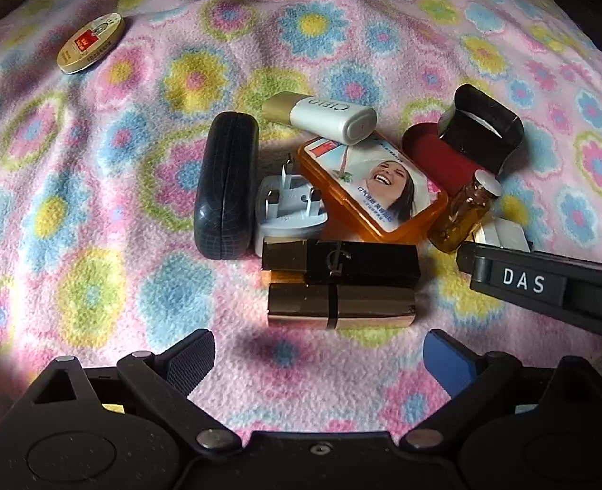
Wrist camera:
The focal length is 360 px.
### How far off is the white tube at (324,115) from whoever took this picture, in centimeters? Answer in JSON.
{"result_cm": 19.9}

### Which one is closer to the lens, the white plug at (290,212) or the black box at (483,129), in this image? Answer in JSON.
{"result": "white plug"}

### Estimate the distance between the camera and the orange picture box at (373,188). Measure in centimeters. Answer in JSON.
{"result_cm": 19.3}

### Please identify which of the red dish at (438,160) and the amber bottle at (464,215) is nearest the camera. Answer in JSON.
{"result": "amber bottle"}

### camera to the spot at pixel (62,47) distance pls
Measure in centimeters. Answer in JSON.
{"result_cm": 25.1}

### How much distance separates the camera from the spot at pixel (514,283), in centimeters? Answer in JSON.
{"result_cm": 11.1}

